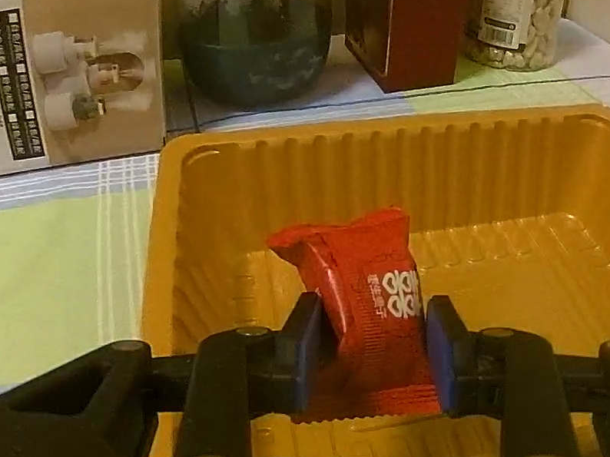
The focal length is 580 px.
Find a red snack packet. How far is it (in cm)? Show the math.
Location: (360, 265)
Endpoints: (337, 225), (368, 415)
Size in the image = sqrt((368 - 337)^2 + (415 - 225)^2) = 193 px
True size ≈ 5.3 cm
Depth = focal length * true size / size in the image = 580 * 5.3 / 193 = 15.9 cm
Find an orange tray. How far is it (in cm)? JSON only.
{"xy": [539, 213], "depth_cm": 34.9}
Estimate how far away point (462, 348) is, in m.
0.11
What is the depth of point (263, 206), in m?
0.30
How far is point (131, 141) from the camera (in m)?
0.38
